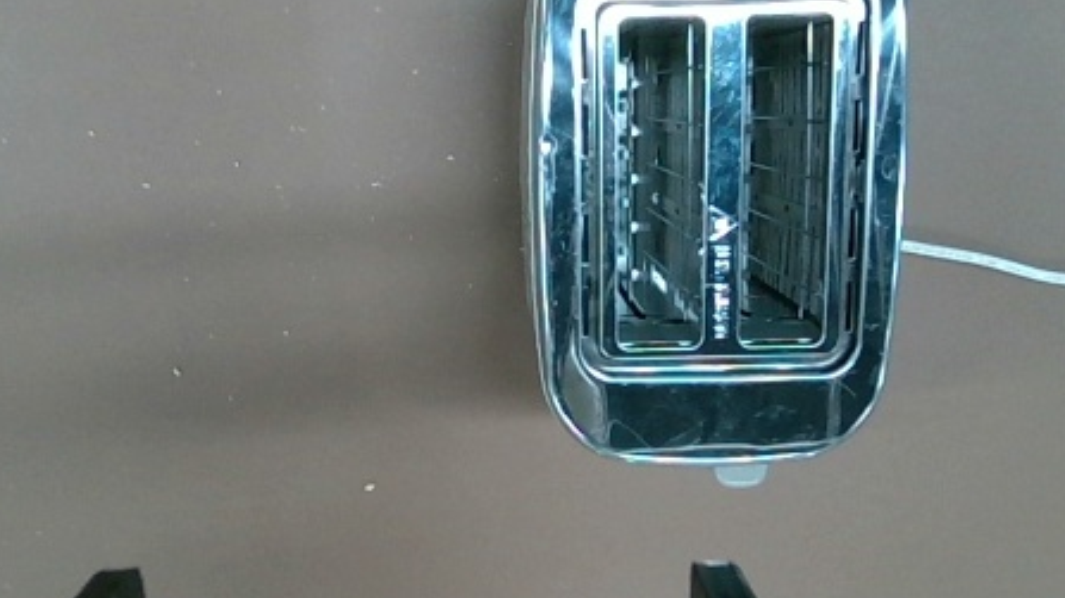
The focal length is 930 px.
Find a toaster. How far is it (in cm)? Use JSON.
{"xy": [720, 160], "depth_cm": 38.1}
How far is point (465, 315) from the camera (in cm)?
57.2
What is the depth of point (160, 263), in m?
0.57
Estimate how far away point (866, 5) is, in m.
0.37
